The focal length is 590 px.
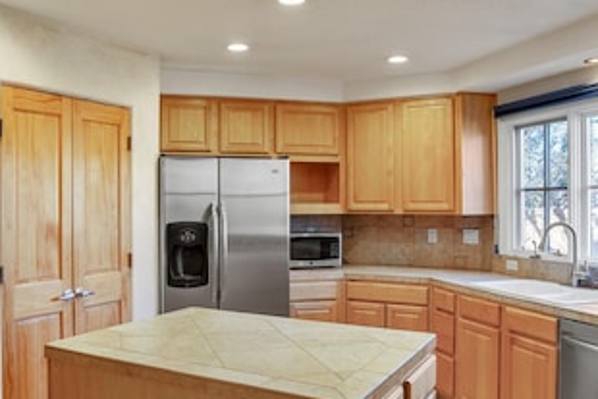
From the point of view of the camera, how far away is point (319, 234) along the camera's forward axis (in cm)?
485

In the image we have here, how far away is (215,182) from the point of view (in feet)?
13.4

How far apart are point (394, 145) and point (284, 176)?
93 centimetres

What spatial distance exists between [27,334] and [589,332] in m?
2.79

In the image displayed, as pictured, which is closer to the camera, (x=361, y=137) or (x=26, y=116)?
(x=26, y=116)

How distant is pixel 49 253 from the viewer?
10.3ft

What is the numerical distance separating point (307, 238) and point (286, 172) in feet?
2.13

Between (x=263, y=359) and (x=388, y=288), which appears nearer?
(x=263, y=359)

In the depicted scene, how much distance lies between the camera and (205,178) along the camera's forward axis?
4053 millimetres

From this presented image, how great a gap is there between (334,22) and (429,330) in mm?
2184

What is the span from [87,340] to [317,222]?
10.2 feet

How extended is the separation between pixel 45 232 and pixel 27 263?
0.63 feet

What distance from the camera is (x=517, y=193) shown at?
14.7ft

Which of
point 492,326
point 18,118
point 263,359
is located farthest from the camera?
point 492,326

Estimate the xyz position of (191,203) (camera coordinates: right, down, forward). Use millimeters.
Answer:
(-740, 29, 4001)

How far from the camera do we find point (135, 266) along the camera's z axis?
3.72m

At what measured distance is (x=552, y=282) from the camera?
3.98 metres

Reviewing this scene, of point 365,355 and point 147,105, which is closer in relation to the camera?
point 365,355

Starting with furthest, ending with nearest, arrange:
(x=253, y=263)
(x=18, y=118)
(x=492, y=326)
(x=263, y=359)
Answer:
1. (x=253, y=263)
2. (x=492, y=326)
3. (x=18, y=118)
4. (x=263, y=359)

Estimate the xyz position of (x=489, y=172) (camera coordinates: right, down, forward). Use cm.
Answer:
(140, -20, 454)

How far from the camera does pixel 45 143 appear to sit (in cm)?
313

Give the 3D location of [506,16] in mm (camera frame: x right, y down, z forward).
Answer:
(1097, -977, 3275)

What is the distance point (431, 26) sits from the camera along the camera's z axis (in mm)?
3420
